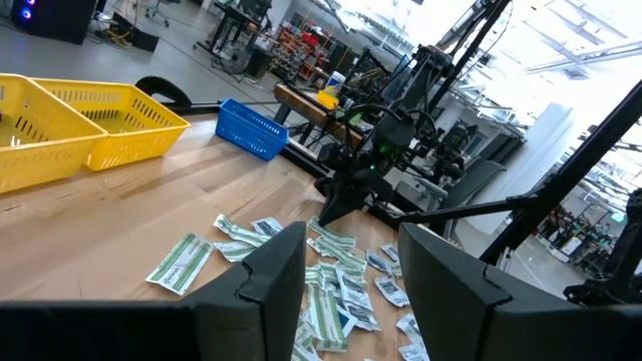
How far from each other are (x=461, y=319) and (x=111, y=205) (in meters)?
0.362

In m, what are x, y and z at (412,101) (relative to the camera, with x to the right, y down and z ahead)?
(0.176, -0.161, 0.639)

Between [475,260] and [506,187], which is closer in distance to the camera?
[475,260]

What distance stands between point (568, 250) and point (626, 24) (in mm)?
2478

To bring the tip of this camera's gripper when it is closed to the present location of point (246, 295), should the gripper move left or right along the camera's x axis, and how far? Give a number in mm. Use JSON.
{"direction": "left", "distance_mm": 24}

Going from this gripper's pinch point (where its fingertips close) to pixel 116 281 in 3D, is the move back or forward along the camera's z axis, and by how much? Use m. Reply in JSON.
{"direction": "forward", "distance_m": 0.154}

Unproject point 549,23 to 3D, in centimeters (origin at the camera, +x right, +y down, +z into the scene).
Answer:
(258.7, -183.2, 368.0)

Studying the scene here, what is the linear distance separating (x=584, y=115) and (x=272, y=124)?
3.783 metres

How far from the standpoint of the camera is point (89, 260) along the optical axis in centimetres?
26.6

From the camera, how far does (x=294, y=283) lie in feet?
0.284

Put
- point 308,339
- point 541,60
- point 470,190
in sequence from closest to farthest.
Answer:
point 308,339 → point 470,190 → point 541,60

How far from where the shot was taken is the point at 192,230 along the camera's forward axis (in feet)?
1.213

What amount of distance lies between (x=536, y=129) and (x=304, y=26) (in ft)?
9.710

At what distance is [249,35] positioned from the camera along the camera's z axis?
13.718 ft

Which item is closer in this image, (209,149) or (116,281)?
(116,281)

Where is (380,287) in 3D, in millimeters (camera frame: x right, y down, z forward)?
(87, 156, 490)

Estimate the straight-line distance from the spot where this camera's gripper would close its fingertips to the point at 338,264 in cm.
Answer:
37.9

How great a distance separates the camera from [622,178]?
360.7 cm

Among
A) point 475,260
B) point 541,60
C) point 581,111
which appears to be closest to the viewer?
point 475,260

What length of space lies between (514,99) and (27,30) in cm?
484.0

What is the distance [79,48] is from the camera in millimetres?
2720

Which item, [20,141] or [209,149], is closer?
[20,141]

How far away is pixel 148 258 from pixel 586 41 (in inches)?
190.07

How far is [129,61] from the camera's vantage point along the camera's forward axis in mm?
3102

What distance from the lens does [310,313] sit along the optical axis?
13.97 inches

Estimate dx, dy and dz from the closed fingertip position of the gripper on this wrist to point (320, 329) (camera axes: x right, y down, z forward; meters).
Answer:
(-0.013, 0.134, 0.230)

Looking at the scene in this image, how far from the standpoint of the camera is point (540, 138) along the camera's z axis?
11.302 feet
